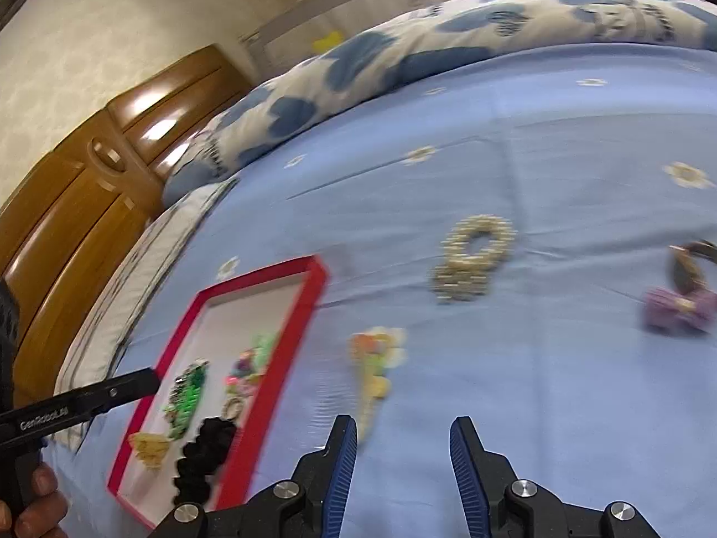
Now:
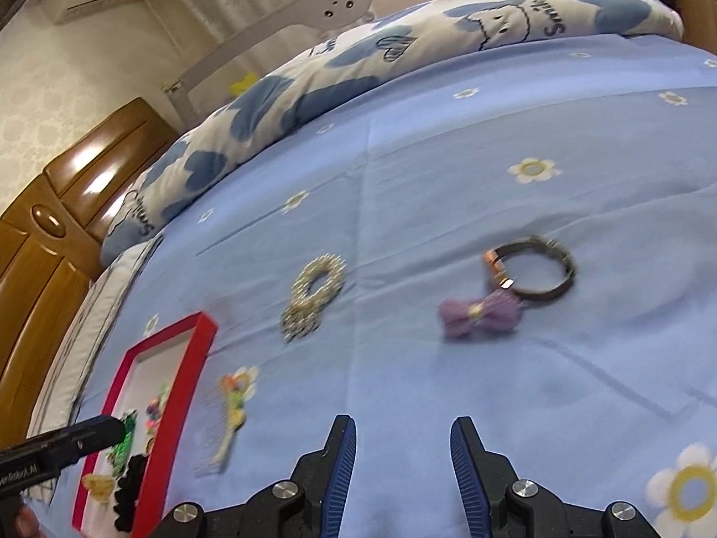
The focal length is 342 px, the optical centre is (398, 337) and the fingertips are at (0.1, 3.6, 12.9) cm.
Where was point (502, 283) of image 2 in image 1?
[698, 282]
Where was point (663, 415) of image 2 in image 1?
out of view
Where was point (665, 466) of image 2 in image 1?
out of view
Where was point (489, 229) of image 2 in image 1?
[665, 225]
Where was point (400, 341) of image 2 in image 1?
[596, 323]
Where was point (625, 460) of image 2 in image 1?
out of view
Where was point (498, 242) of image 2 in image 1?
[677, 240]
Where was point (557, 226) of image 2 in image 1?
out of view
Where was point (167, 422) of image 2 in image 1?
[269, 382]
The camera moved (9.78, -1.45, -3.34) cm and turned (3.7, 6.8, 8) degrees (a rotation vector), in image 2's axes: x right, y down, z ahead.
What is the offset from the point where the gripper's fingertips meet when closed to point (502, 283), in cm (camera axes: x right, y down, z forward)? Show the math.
Same point in image 1: (698, 282)
Lens distortion: too large to triangulate
Estimated depth ≈ 20.6 cm
Right of the camera ≈ 6.6 cm
Down from the camera ≈ -3.4 cm
Offset = (right, down, depth) − fingertips = (6.6, -3.4, 20.6) − (0.1, 3.6, 12.9) = (6.5, -7.0, 7.7) cm
If I closed now, would that point be between the fingertips? no
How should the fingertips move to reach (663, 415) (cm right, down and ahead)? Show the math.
Same point in image 1: out of view, so can't triangulate
Estimated depth ≈ 12.9 cm
Right of the camera ≈ 13.3 cm
Down from the camera ≈ 3.9 cm
Offset = (right, down, depth) − fingertips = (13.3, 3.9, 12.9) − (0.1, 3.6, 12.9) = (13.2, 0.3, 0.0) cm
If I closed now, would that point be between the fingertips? no
